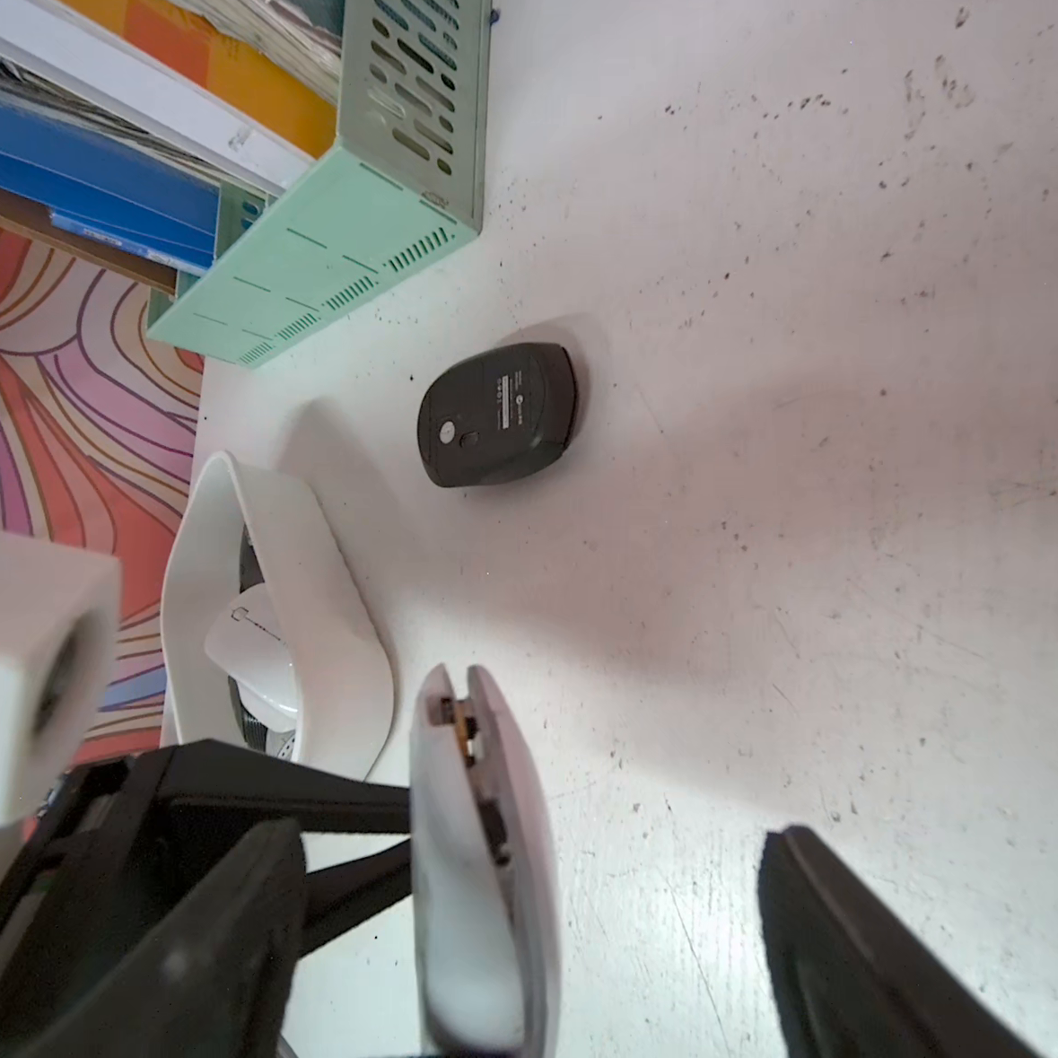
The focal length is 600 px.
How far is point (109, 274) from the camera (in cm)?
66.4
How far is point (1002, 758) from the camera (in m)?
0.16
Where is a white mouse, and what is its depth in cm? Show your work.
Location: (245, 641)
Opposite edges: (230, 603), (275, 732)
Size in pixels = √((275 − 230)² + (732 − 603)²) = 137 px
Physical size ≈ 8.1 cm
Depth = focal length × physical size / size in pixels = 600 × 8.1 / 137 = 35.5 cm
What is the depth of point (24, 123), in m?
0.35
